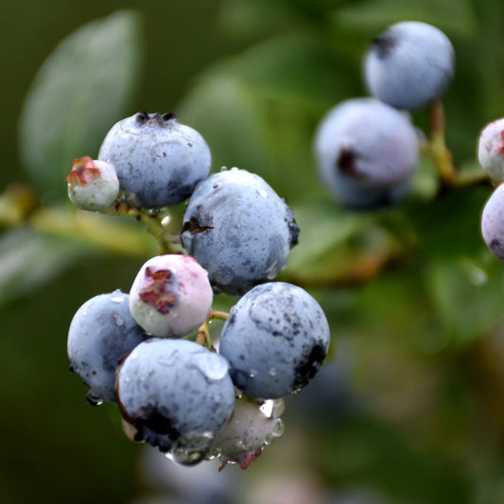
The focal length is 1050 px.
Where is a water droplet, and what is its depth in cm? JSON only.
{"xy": [210, 366], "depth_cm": 11.2}
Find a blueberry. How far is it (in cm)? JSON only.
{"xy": [238, 230], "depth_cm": 11.9}
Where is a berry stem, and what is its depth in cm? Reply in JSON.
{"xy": [440, 144], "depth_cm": 15.9}
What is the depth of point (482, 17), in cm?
21.4
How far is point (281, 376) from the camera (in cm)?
11.5
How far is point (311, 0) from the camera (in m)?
0.216
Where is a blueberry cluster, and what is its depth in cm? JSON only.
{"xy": [181, 299], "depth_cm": 11.3}
